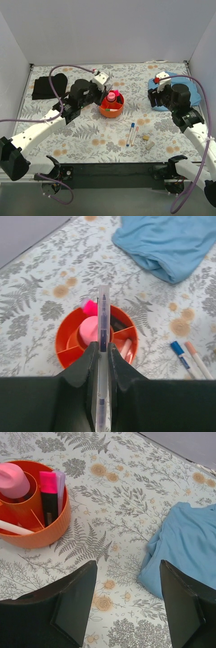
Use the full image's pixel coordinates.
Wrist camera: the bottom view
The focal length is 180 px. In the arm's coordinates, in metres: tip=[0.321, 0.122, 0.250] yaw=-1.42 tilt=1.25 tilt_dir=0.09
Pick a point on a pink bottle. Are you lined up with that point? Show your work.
Pink bottle: at (9, 478)
Spot straight below the gripper: (106, 591)
Error right in the picture ≈ -0.150 m
Error up in the picture ≈ 0.129 m
Picture right, in the arm's axes = (cos(yaw), sin(yaw)) = (cos(-1.42), sin(-1.42)) = (0.150, -0.989)
Picture up, in the arm's axes = (-sin(yaw), cos(yaw)) = (0.989, 0.150)
Move = error right · picture right + error up · picture up = -0.150 · (0.150, -0.989) + 0.129 · (0.989, 0.150) = (0.105, 0.168) m
New position = tip + move = (0.321, 0.122) + (0.105, 0.168) = (0.426, 0.290) m
Distance to move = √(0.105² + 0.168²) = 0.198 m
Lined up (within 0.02 m)? 0.198 ≥ 0.02, so no
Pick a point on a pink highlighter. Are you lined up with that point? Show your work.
Pink highlighter: at (49, 487)
Spot straight below the gripper: (106, 591)
Error right in the picture ≈ -0.112 m
Error up in the picture ≈ 0.151 m
Picture right, in the arm's axes = (cos(yaw), sin(yaw)) = (cos(-1.42), sin(-1.42)) = (0.150, -0.989)
Picture up, in the arm's axes = (-sin(yaw), cos(yaw)) = (0.989, 0.150)
Move = error right · picture right + error up · picture up = -0.112 · (0.150, -0.989) + 0.151 · (0.989, 0.150) = (0.133, 0.133) m
New position = tip + move = (0.321, 0.122) + (0.133, 0.133) = (0.454, 0.255) m
Distance to move = √(0.133² + 0.133²) = 0.188 m
Lined up (within 0.02 m)? 0.188 ≥ 0.02, so no
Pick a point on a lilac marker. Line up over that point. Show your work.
Lilac marker: at (60, 483)
Spot straight below the gripper: (106, 591)
Error right in the picture ≈ -0.097 m
Error up in the picture ≈ 0.166 m
Picture right, in the arm's axes = (cos(yaw), sin(yaw)) = (cos(-1.42), sin(-1.42)) = (0.150, -0.989)
Picture up, in the arm's axes = (-sin(yaw), cos(yaw)) = (0.989, 0.150)
Move = error right · picture right + error up · picture up = -0.097 · (0.150, -0.989) + 0.166 · (0.989, 0.150) = (0.150, 0.121) m
New position = tip + move = (0.321, 0.122) + (0.150, 0.121) = (0.471, 0.243) m
Distance to move = √(0.150² + 0.121²) = 0.193 m
Lined up to begin with (within 0.02 m)? 0.193 ≥ 0.02, so no
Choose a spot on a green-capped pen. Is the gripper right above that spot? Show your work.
Green-capped pen: at (2, 524)
Spot straight below the gripper: (106, 591)
Error right in the picture ≈ -0.179 m
Error up in the picture ≈ 0.091 m
Picture right, in the arm's axes = (cos(yaw), sin(yaw)) = (cos(-1.42), sin(-1.42)) = (0.150, -0.989)
Picture up, in the arm's axes = (-sin(yaw), cos(yaw)) = (0.989, 0.150)
Move = error right · picture right + error up · picture up = -0.179 · (0.150, -0.989) + 0.091 · (0.989, 0.150) = (0.063, 0.191) m
New position = tip + move = (0.321, 0.122) + (0.063, 0.191) = (0.384, 0.313) m
Distance to move = √(0.063² + 0.191²) = 0.201 m
Lined up (within 0.02 m)? 0.201 ≥ 0.02, so no
